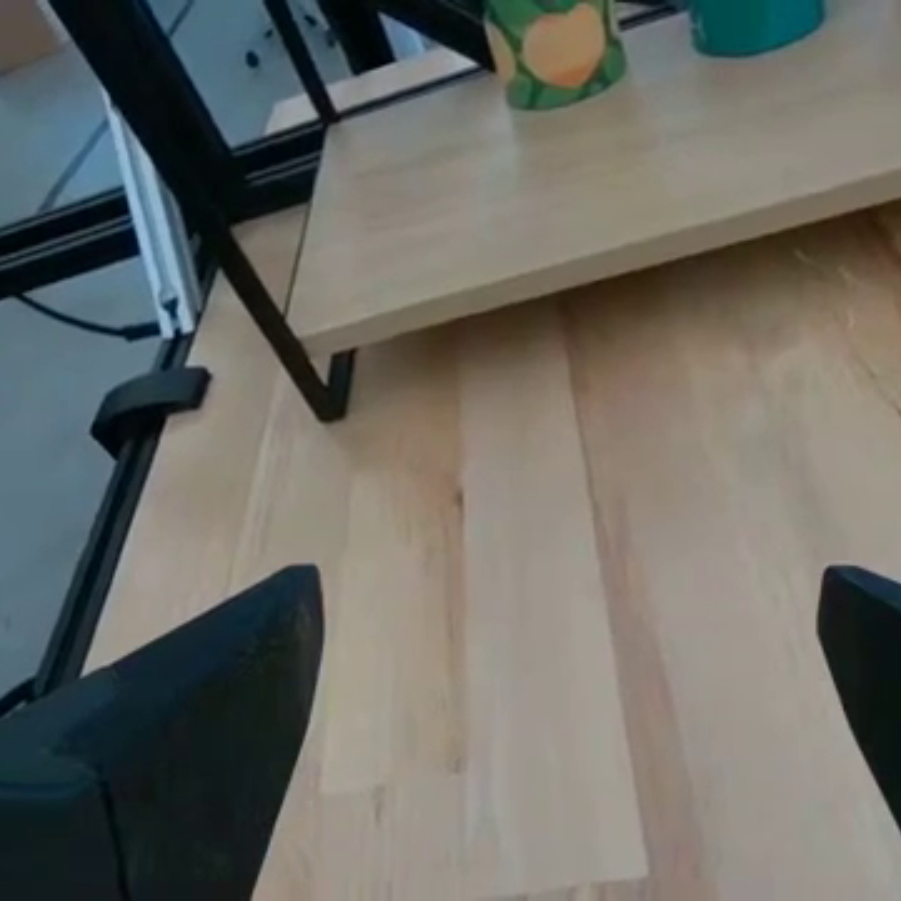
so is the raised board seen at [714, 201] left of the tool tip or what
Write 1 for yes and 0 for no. 0
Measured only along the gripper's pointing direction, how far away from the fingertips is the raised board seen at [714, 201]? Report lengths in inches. About 8.8 inches along the axis.
